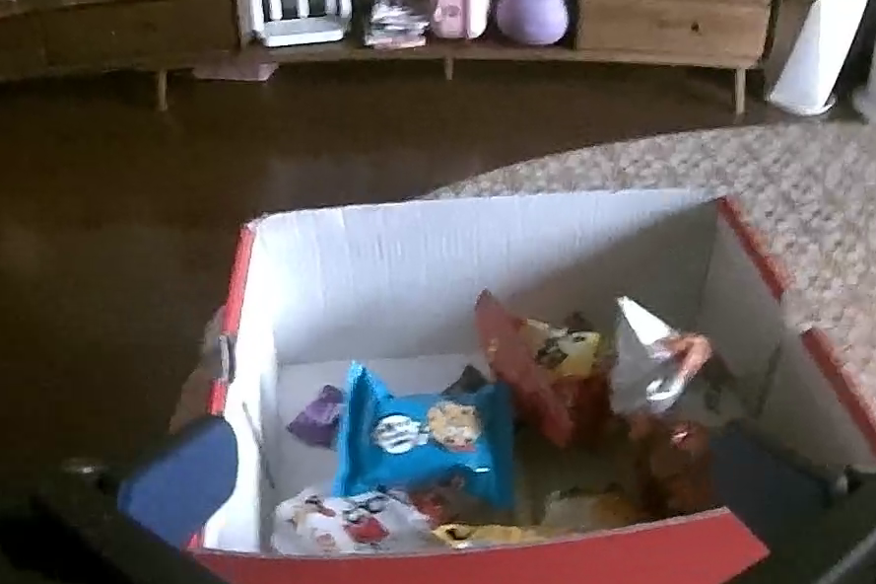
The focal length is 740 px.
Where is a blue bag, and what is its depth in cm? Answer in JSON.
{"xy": [395, 441], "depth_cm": 33.0}
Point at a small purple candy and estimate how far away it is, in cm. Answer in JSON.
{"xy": [312, 427], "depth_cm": 40.1}
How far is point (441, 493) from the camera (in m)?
0.34
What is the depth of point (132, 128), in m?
1.79
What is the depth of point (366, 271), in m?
0.42
